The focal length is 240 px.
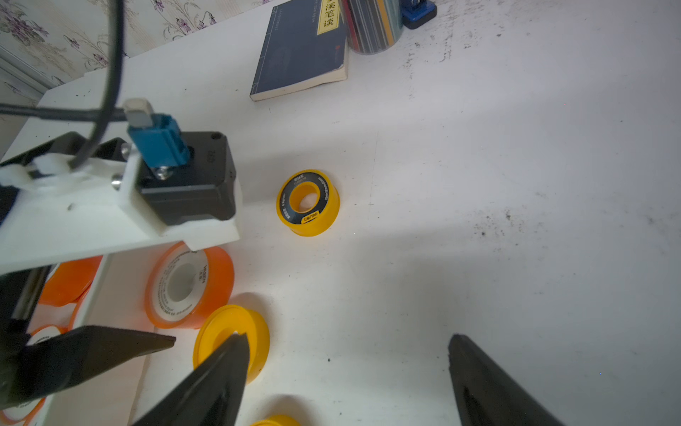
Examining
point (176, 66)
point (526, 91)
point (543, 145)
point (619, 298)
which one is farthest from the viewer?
point (176, 66)

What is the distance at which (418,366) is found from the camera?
156mm

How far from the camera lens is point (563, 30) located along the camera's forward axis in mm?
226

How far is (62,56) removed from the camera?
533 mm

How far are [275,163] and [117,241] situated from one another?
0.542 ft

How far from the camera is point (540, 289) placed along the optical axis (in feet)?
0.504

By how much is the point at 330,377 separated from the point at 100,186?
166 millimetres

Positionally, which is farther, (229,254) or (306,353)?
(229,254)

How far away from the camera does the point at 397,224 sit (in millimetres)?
197

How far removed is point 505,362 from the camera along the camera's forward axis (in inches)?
5.70

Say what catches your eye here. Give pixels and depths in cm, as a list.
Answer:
- dark-labelled yellow roll (308, 202): 22.5 cm
- table (515, 184): 18.3 cm
- blue book (300, 52): 31.3 cm

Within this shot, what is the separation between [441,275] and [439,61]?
0.691ft

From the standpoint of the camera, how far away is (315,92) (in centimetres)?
28.9

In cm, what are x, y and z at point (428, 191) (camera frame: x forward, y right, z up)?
(20.0, 7.2, 1.6)

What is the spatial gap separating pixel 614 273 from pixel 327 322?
0.613 feet

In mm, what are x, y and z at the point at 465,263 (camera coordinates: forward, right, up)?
(172, 88, -34)

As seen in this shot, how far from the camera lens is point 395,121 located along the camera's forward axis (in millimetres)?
238

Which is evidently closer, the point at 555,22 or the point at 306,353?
the point at 306,353
